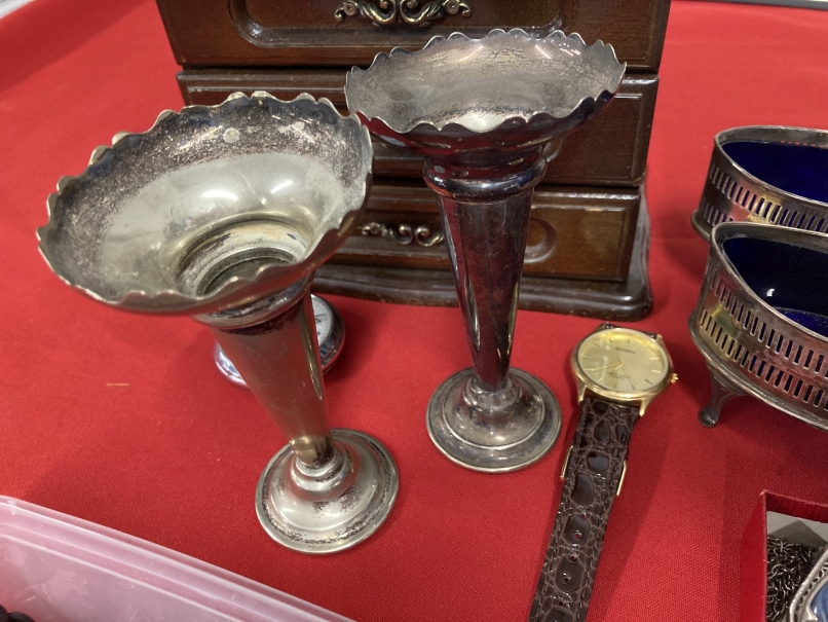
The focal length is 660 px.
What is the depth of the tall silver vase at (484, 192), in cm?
19.0
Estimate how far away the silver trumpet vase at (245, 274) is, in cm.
18.0
